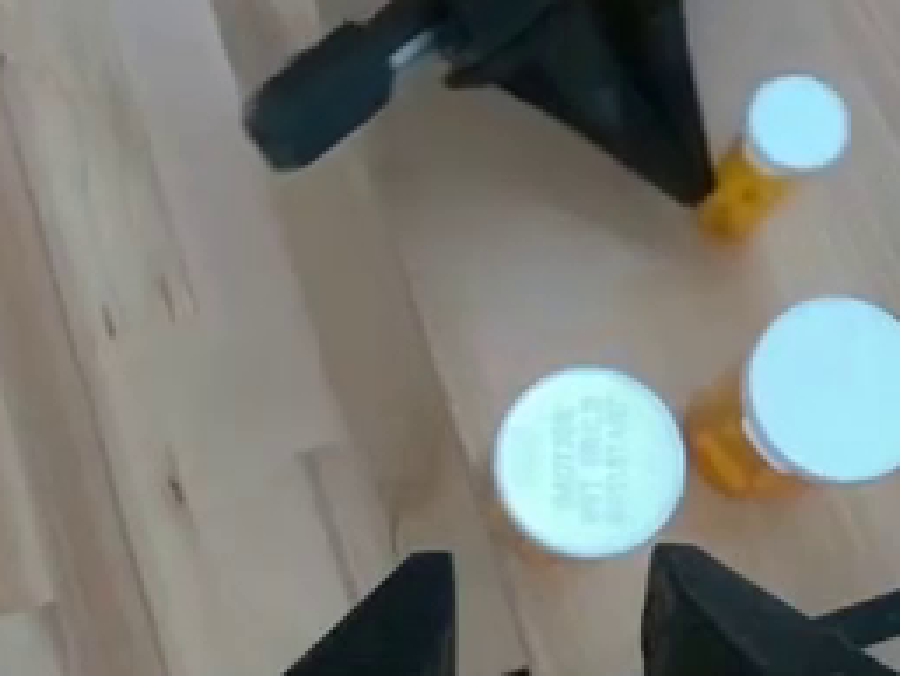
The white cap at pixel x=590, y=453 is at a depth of 26.7 cm.
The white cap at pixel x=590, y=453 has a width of 4.4 cm.
